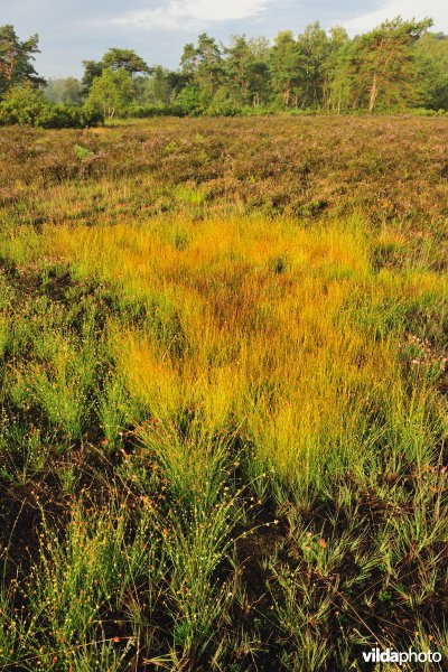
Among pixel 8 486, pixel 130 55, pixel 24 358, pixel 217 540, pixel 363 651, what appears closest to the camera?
pixel 363 651

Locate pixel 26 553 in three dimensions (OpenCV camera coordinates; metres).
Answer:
(-1.08, 1.18, 2.07)

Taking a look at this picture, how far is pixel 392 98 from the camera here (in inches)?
2077

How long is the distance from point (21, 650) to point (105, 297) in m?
4.24

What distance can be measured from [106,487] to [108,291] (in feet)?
11.0

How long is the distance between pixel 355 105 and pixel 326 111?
18954 mm

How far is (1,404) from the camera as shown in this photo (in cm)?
321

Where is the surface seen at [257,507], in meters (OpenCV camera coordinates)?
(0.20, 1.05, 2.34)

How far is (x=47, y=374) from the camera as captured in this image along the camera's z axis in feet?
11.7

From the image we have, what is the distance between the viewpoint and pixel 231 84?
64875 millimetres

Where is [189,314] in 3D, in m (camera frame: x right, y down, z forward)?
(-0.38, -0.24, 4.27)

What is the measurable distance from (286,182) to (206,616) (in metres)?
11.5

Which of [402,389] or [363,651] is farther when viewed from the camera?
[402,389]

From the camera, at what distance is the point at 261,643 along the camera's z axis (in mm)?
1633

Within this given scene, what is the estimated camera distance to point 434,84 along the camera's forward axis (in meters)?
58.9

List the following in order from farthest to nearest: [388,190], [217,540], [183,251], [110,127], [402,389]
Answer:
1. [110,127]
2. [388,190]
3. [183,251]
4. [402,389]
5. [217,540]

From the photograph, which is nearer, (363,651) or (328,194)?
(363,651)

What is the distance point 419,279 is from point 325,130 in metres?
18.7

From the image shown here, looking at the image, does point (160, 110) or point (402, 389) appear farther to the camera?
point (160, 110)

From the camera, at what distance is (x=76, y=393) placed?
3127 mm

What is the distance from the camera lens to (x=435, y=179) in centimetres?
1066

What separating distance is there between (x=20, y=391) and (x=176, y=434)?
1.64 metres

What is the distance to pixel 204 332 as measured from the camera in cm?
392
